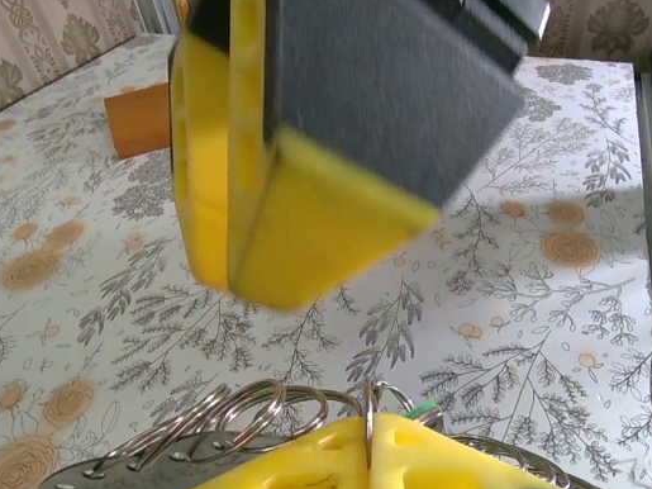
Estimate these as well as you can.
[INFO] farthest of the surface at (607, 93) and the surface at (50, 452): the surface at (607, 93)
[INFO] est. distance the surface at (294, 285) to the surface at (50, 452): 24.6 centimeters
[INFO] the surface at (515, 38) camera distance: 10.4 centimeters
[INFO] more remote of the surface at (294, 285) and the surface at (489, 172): the surface at (489, 172)
